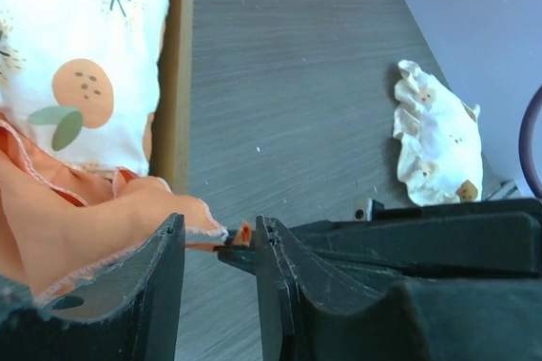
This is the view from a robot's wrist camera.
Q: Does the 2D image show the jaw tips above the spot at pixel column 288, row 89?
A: no
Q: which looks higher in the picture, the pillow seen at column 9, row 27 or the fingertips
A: the pillow seen at column 9, row 27
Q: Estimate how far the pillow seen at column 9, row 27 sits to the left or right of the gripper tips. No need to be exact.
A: 10 centimetres left
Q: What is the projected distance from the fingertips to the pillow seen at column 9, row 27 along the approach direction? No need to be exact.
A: 9 centimetres
